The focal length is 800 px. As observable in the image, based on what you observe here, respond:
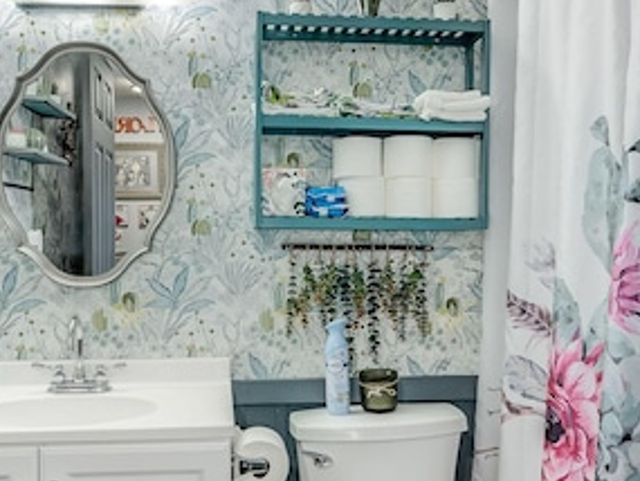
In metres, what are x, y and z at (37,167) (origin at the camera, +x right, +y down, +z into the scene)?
(-0.80, -0.21, 2.25)

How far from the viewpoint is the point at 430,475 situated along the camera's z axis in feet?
6.87

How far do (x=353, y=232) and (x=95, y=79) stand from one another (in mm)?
864

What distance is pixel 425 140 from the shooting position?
227 cm

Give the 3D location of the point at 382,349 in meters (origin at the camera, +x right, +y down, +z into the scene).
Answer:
(0.18, 0.32, 2.37)

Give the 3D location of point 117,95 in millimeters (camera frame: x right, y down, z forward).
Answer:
(-579, -413, 2283)

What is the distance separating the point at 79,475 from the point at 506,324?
3.82ft

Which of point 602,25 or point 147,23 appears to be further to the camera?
point 147,23

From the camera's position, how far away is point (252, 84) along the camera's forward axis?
7.66ft

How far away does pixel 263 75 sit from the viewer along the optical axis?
231 cm

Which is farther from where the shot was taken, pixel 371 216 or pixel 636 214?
pixel 371 216

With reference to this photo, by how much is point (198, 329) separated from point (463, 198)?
84 cm

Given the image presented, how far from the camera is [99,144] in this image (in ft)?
7.45

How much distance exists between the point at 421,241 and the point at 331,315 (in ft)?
1.14

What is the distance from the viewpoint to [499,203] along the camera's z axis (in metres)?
2.31

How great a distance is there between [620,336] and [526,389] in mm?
610

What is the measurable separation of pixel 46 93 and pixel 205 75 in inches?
17.8

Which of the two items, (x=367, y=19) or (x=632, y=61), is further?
(x=367, y=19)

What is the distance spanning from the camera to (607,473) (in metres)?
1.50

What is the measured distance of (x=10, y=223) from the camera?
2231 mm

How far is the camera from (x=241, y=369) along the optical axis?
2.32 m
